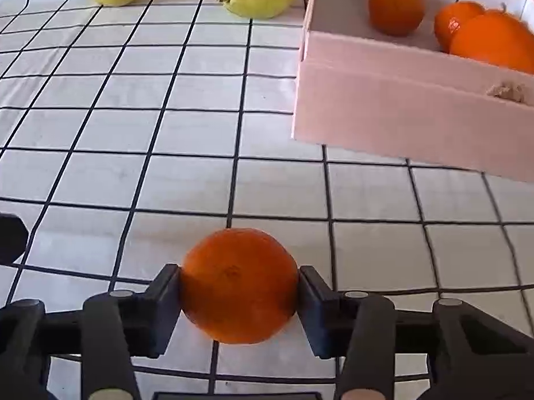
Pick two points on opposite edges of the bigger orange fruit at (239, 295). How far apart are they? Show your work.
Actual size ~ 3.6 cm
Edge pixels: (239, 228), (239, 344)
Apparent size = 344 - 228 = 116 px
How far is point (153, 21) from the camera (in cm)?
33.9
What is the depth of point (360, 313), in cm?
8.6
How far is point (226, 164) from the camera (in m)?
0.223
